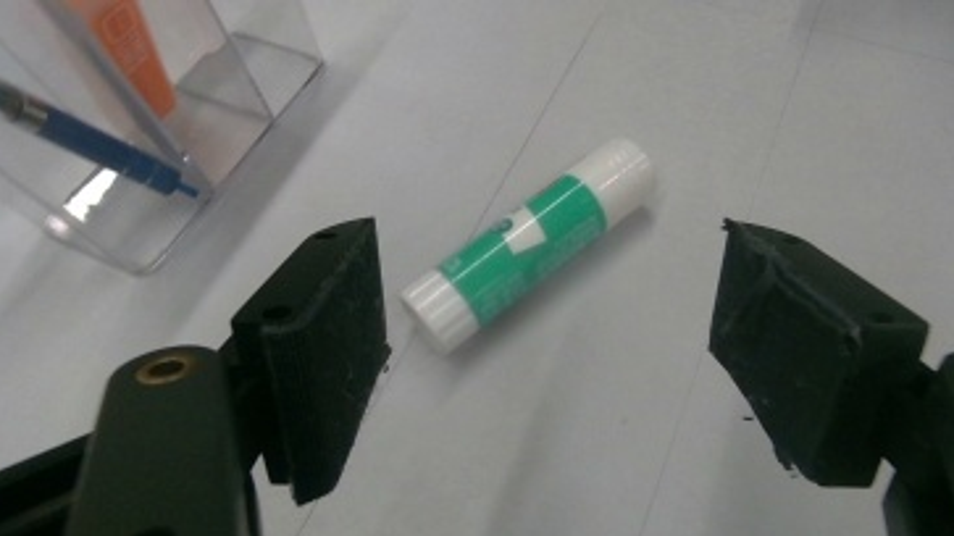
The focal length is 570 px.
> Length of the green glue stick (longest side)?
A. 9.6 cm
B. 35.6 cm
C. 23.0 cm
D. 14.8 cm
A
> Give an estimate of the distance between the green glue stick at column 490, row 271 and the white cap at column 432, row 298.
2.0 cm
> the green glue stick, width
A. 1.3 cm
B. 2.3 cm
C. 4.1 cm
D. 7.3 cm
B
> Guess the length of the white cap at column 432, row 298.
A. 1.2 cm
B. 2.3 cm
B
> What gripper opening do I need for the white cap at column 432, row 298?
1.5 cm
